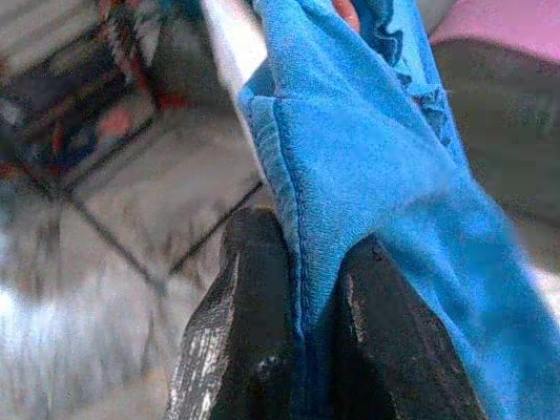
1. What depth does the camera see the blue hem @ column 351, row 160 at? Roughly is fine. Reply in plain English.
About 8 centimeters from the camera.
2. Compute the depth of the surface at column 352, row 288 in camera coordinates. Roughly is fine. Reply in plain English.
I'd say 7 centimeters.
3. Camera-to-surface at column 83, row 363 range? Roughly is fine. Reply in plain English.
Roughly 105 centimeters from the viewpoint.
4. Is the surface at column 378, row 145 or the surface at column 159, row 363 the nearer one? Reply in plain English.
The surface at column 378, row 145, I think.
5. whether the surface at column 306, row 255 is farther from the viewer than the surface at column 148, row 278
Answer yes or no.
No
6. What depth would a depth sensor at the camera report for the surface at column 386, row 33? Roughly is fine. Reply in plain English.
15 centimeters from the camera.
